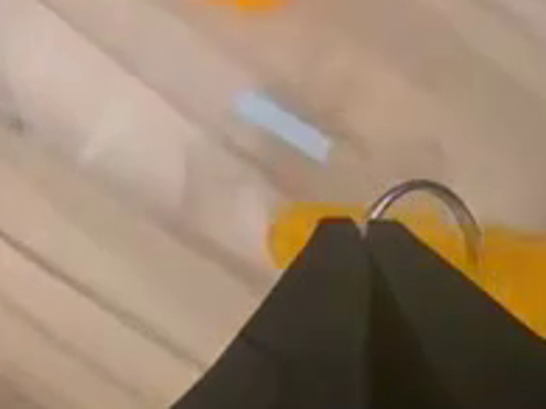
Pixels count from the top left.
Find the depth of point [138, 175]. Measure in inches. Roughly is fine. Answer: Looks like 13 in.
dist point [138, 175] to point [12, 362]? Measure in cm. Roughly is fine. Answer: Around 8 cm.
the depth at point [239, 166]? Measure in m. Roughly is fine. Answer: Approximately 0.33 m.
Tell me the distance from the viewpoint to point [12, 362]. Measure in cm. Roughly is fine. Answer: Point [12, 362] sits about 34 cm away.
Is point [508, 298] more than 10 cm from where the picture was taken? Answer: yes
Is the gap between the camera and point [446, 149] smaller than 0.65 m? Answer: yes
